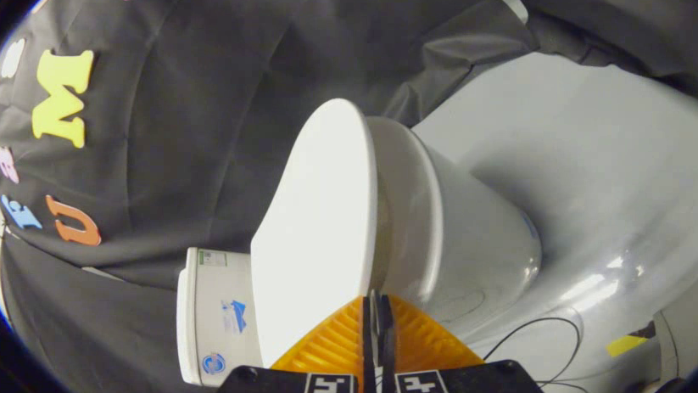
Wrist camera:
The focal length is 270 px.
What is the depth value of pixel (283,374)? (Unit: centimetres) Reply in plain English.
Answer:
Pixel (283,374) lies at roughly 7.2 centimetres from the camera.
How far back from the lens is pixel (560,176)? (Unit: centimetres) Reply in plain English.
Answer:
Pixel (560,176) is at a depth of 42.3 centimetres.
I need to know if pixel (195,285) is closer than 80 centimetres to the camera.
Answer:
yes
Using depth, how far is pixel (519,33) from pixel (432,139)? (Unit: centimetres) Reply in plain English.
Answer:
The distance of pixel (519,33) from pixel (432,139) is about 50.0 centimetres.
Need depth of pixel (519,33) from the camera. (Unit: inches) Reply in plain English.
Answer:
From the viewpoint of this photo, pixel (519,33) is 21.3 inches away.
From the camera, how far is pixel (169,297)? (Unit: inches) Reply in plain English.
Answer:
Pixel (169,297) is at a depth of 44.3 inches.
